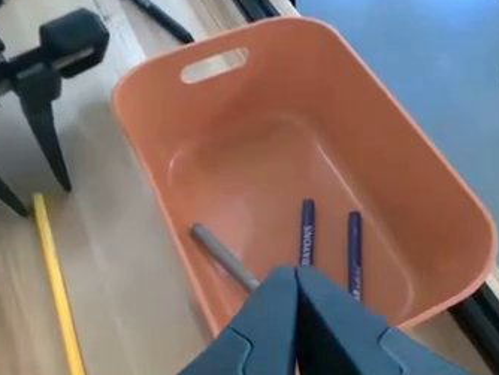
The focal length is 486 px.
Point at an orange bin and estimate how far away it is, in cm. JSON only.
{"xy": [423, 187], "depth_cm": 26.7}
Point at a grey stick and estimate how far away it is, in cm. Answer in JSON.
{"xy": [221, 257], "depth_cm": 30.7}
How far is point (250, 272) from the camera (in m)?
0.30
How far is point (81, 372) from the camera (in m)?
0.27
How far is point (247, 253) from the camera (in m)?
0.31
